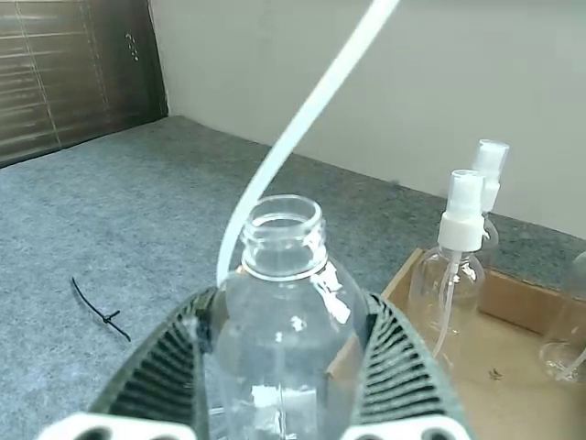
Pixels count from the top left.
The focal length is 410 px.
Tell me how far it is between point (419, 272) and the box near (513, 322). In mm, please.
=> Somewhere around 121 millimeters.
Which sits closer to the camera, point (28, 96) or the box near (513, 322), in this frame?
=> The box near (513, 322) is closer.
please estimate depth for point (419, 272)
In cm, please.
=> 25.6 centimeters or so.
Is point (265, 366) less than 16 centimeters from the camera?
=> Yes
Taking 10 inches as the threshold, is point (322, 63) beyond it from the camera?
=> Yes
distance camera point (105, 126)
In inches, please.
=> Looks like 27.2 inches.
